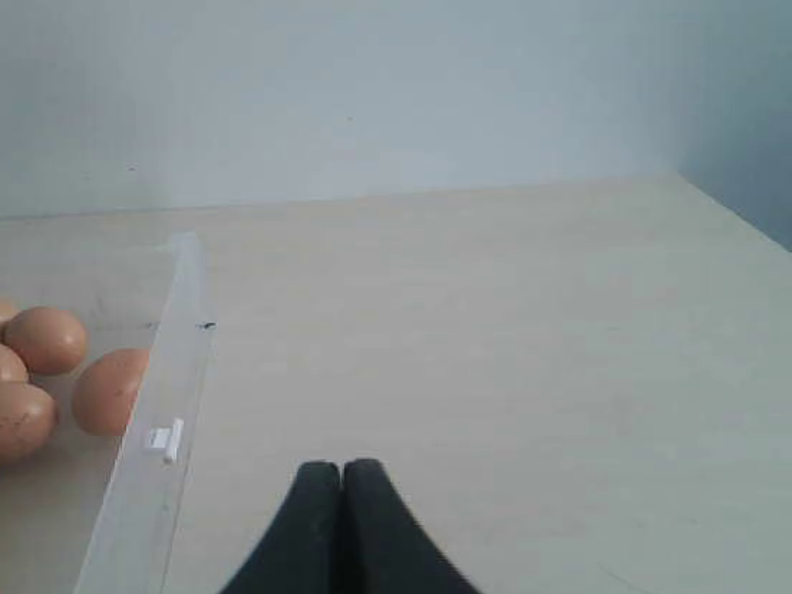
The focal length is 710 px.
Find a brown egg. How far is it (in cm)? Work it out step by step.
Location: (108, 386)
Edges: (91, 434), (119, 351)
Apparent span = √((119 - 91)² + (434 - 351)²) = 88 px
True span ≈ 4.7 cm
Depth = focal length · true span / apparent span = 710 · 4.7 / 88 = 37.9 cm
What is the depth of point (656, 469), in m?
0.375
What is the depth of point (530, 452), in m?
0.387
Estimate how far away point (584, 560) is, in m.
0.326
